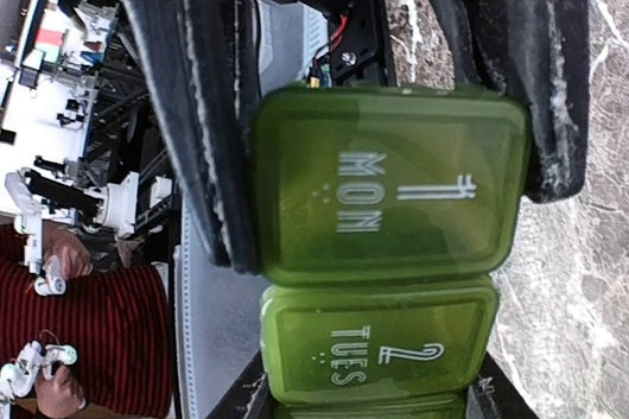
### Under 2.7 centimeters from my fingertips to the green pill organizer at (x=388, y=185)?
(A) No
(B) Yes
A

